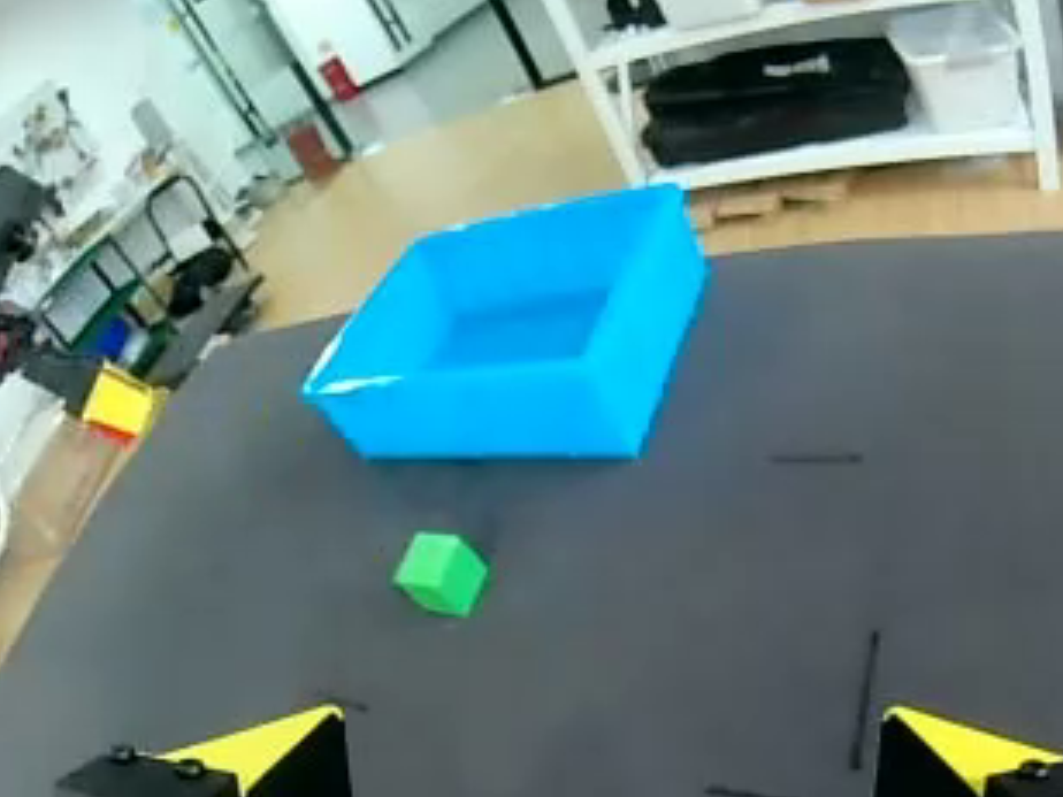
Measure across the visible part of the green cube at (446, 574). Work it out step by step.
Real span ≈ 4.5 cm
Endpoints: (405, 554), (482, 593)
Apparent span = sqrt((482 - 405)^2 + (593 - 554)^2) = 86 px
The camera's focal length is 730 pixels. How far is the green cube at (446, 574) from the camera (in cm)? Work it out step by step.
Depth = focal length * real span / apparent span = 730 * 4.5 / 86 = 38.2 cm
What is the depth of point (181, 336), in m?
3.02
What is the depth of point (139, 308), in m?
3.46
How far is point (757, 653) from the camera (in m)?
0.29
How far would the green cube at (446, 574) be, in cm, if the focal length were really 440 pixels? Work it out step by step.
Depth = focal length * real span / apparent span = 440 * 4.5 / 86 = 23.0 cm
